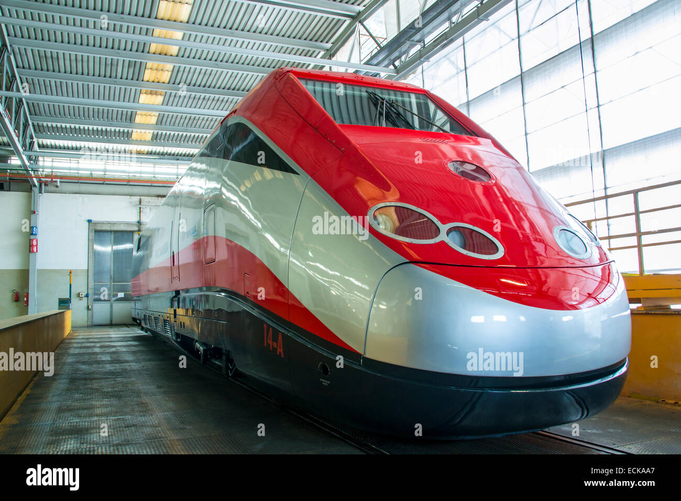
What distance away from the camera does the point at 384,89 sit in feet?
13.2

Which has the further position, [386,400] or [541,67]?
[541,67]

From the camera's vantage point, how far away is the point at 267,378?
10.5ft

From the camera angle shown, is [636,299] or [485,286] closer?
[485,286]

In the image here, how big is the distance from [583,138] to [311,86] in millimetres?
10400

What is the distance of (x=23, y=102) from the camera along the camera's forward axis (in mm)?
13000

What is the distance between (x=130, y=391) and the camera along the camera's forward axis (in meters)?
5.23

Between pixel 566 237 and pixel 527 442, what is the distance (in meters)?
1.35

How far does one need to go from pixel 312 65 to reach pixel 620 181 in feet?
24.7

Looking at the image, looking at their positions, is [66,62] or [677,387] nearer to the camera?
[677,387]

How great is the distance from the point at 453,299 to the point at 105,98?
13.6 m

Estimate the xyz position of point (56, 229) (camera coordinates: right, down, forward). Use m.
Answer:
(-10.47, -0.76, 18.50)

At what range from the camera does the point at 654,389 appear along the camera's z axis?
4.49m

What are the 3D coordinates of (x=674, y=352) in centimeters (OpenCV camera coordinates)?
(293, 90, 440)

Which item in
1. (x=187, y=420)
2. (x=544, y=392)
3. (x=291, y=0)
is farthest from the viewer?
(x=291, y=0)

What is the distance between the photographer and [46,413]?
4.30m

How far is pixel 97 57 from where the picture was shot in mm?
11008

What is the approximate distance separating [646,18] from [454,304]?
1139 cm

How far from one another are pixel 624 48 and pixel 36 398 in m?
12.3

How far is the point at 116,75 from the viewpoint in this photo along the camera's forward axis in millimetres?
11836

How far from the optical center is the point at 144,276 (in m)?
8.64

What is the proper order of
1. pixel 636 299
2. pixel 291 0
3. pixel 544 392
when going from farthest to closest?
1. pixel 291 0
2. pixel 636 299
3. pixel 544 392

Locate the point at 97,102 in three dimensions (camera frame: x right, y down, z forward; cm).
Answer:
(-560, -341, 1156)
